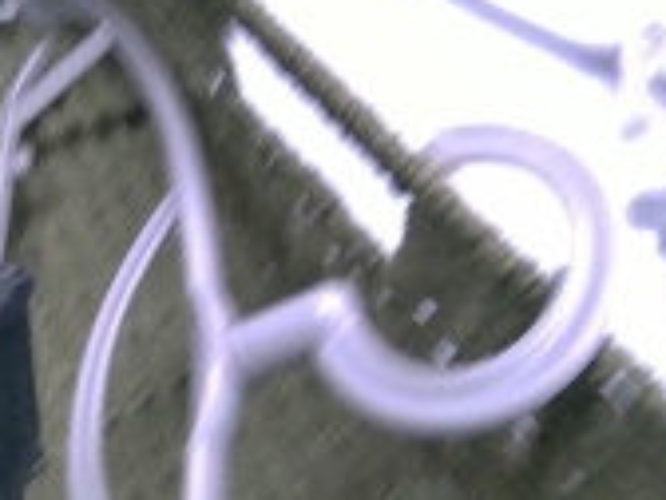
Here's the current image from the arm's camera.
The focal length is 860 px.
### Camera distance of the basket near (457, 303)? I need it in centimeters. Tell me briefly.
Approximately 19.0 cm.

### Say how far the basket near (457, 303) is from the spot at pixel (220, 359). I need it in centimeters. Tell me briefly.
It comes to 5.3 cm.

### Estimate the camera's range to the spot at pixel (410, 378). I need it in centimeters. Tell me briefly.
Around 15.9 cm.

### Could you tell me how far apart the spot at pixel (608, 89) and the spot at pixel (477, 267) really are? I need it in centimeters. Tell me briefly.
Best guess: 20.7 cm.

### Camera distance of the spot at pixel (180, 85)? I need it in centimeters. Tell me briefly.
I'd say 28.0 cm.

